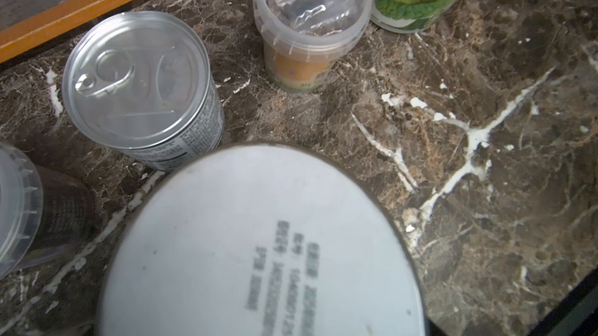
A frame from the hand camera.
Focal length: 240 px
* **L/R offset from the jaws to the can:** left by 7 centimetres
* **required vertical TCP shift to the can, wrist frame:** up by 6 centimetres
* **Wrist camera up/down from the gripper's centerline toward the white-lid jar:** up
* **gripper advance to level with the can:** 7 centimetres
